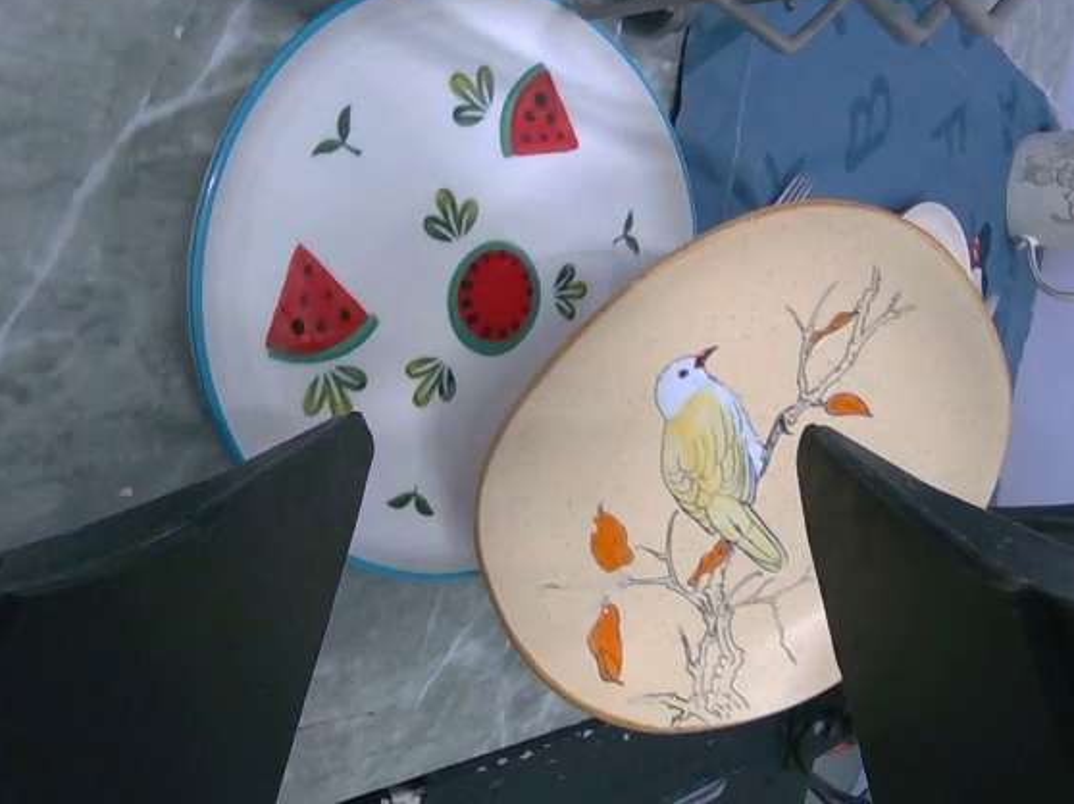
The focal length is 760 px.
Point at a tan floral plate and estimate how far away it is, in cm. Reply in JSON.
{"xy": [647, 564], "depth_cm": 26.6}
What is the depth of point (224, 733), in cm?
9.7
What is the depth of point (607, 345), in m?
0.222
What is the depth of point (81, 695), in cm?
7.1
